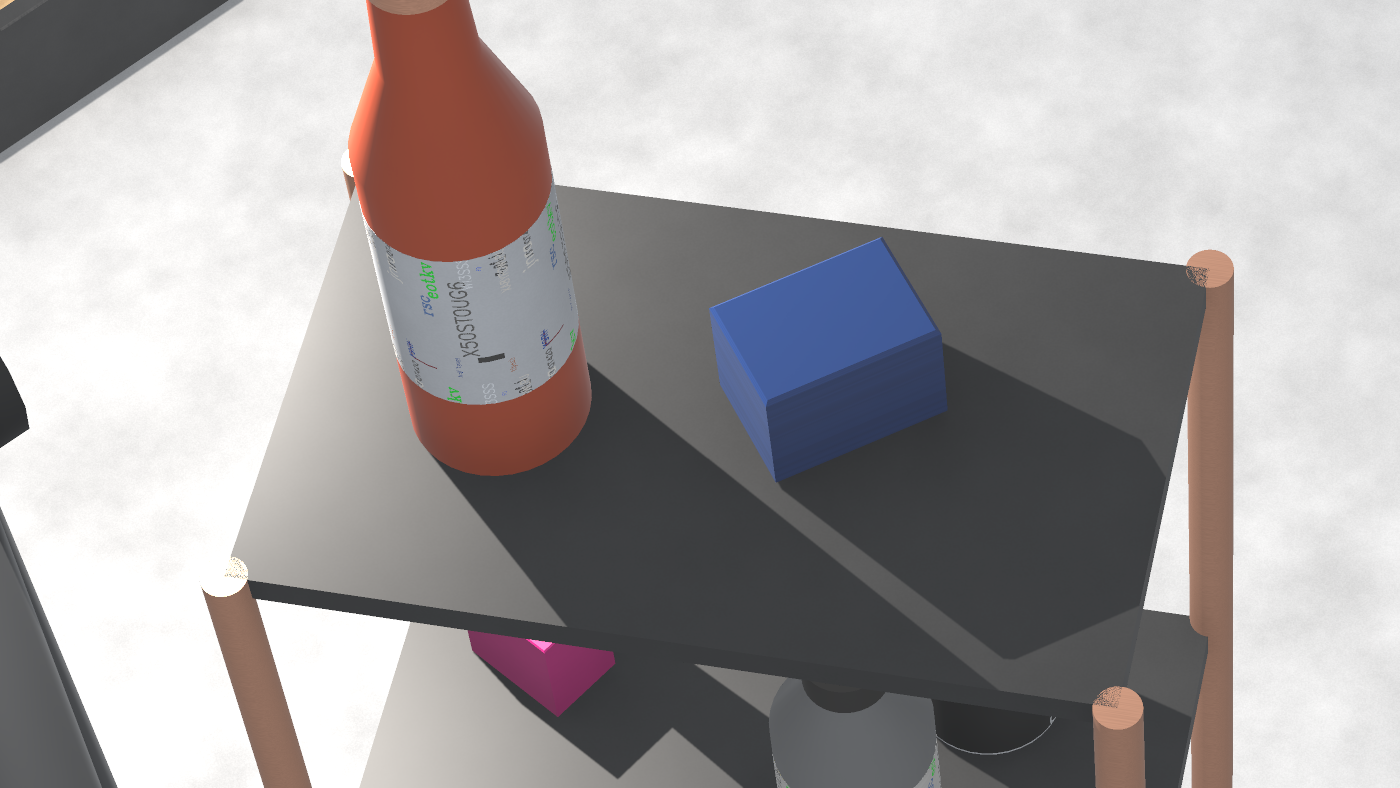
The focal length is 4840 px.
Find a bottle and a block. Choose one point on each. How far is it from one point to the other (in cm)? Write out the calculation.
Bottle: pixel (852, 738), depth ≈ 161.4 cm
Block: pixel (829, 359), depth ≈ 152.6 cm
Difference in the image plane ≈ 12.6 cm
Depth difference = 161.4 - 152.6 = 8.8 cm
Distance = √(difference in the image plane² + depth difference²) = √(12.6² + 8.8²) = 15.4 cm
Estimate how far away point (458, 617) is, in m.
1.540
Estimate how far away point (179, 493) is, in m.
2.370
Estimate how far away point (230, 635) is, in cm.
156.7
